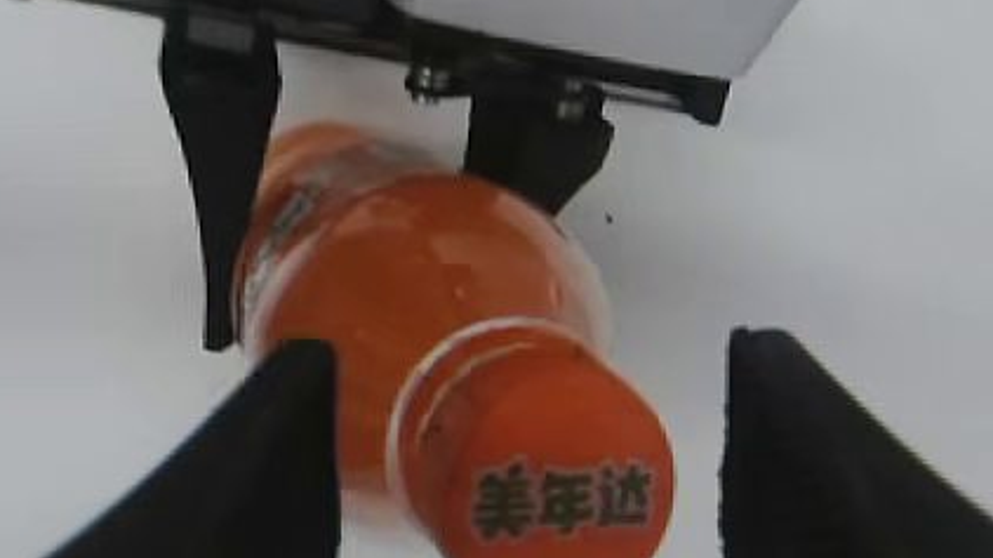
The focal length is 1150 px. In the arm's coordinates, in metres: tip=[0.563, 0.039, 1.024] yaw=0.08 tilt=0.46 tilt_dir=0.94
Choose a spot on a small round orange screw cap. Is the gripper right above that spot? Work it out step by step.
Small round orange screw cap: at (561, 490)
Where the gripper would land: (497, 388)
Offset right in the image ≈ 0.007 m
Offset up in the image ≈ -0.012 m
Image right, in the arm's axes = (cos(yaw), sin(yaw)) = (cos(0.08), sin(0.08)) = (0.997, 0.080)
Image up, in the arm's axes = (-sin(yaw), cos(yaw)) = (-0.080, 0.997)
Move = offset right * image right + offset up * image up = 0.007 * (0.997, 0.080) + (-0.012) * (-0.080, 0.997) = (0.008, -0.011) m
Goal = tip + move = (0.563, 0.039) + (0.008, -0.011) = (0.571, 0.028) m
Distance to move = sqrt(0.008^2 + (-0.011)^2) = 0.014 m
Lined up (within 0.02 m)? 0.014 < 0.02, so yes
